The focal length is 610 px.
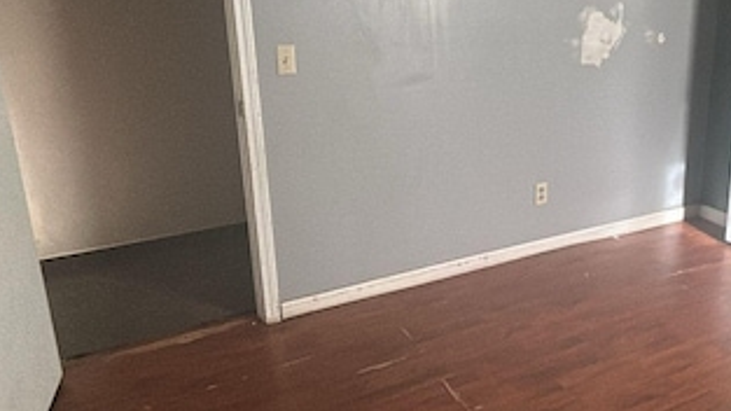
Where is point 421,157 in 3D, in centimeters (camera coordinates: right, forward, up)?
(26, 268, 21)

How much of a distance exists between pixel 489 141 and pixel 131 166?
1925mm

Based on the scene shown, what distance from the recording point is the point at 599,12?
2.74m

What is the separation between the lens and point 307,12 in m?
2.32

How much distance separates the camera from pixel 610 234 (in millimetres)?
3188

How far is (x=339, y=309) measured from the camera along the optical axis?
2.73 m

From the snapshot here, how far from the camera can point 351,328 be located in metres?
2.58

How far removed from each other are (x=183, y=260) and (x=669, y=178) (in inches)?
103

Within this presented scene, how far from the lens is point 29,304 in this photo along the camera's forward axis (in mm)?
2119

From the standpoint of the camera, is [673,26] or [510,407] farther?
[673,26]

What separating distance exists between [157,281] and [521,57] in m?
1.98

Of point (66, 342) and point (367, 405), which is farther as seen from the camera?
point (66, 342)

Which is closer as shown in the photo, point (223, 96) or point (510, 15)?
point (510, 15)

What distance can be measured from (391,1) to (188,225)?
192 cm

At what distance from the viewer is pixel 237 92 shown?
2.35 m

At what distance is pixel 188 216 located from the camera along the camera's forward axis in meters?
3.71

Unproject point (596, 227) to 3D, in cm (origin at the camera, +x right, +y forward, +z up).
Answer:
(125, 316, -12)

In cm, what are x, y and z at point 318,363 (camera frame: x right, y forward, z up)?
(-14, 238, -56)

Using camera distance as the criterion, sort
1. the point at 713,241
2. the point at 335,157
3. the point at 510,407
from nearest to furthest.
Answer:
the point at 510,407 < the point at 335,157 < the point at 713,241

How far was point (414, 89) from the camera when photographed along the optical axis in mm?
2568

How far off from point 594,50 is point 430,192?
1072 mm

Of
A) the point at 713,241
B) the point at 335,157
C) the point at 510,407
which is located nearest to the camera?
the point at 510,407

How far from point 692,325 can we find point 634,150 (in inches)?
42.6
